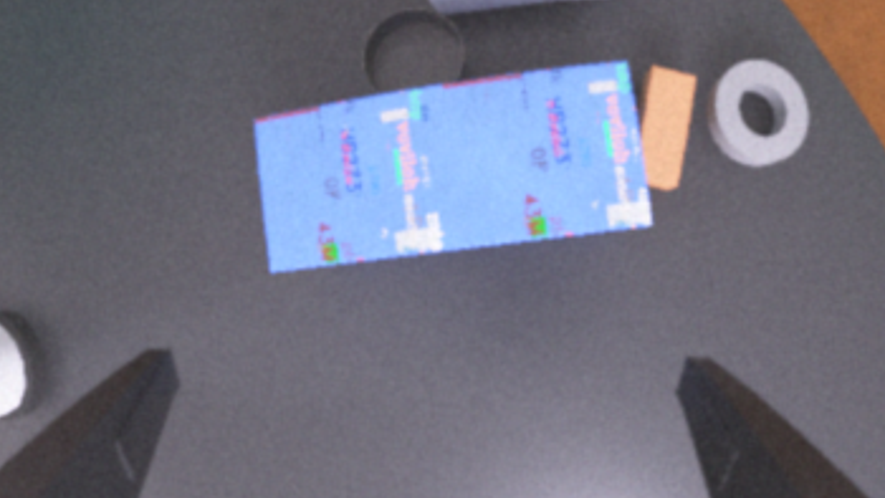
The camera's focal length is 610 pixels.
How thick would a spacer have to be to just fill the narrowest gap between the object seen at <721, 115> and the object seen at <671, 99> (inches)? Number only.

0.6

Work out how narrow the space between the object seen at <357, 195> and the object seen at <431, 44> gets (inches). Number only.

0.2

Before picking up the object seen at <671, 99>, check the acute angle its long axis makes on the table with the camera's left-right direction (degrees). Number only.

77

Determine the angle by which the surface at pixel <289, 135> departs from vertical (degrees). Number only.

90

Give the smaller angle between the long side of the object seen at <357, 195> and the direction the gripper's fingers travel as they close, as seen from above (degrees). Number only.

8

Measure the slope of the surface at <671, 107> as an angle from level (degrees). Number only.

0

